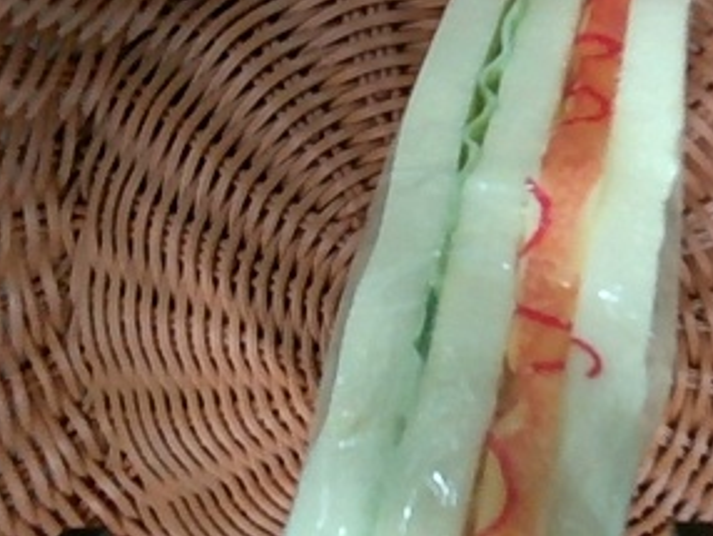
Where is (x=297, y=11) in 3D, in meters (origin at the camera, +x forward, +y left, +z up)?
(0.227, 0.014, 0.060)

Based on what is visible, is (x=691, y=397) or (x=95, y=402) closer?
(x=691, y=397)

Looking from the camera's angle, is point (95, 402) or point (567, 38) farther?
point (95, 402)

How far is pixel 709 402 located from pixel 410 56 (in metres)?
0.107

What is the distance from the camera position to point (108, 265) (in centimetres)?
26.2

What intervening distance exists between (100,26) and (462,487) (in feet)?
0.482

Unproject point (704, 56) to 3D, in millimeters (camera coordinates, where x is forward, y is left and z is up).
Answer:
(200, -76, 46)

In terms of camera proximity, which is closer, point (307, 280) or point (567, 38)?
point (567, 38)

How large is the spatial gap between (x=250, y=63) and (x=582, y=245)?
0.110m

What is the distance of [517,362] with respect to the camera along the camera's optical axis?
0.150 metres

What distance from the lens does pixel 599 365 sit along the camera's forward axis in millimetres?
150

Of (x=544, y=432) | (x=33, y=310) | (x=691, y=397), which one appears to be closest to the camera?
(x=544, y=432)

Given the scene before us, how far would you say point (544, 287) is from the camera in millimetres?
154

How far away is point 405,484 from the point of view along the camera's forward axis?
0.145 meters

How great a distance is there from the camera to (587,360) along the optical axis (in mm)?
150

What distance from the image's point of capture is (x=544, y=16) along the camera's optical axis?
0.179 metres

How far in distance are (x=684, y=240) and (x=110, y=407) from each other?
159 mm

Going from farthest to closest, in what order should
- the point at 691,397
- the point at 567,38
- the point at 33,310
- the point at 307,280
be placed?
the point at 33,310
the point at 307,280
the point at 691,397
the point at 567,38

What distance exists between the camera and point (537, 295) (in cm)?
15.4

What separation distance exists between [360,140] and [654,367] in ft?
0.330

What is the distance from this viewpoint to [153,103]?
24.5 cm

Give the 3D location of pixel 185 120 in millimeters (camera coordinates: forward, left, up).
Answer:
(243, 41, 36)
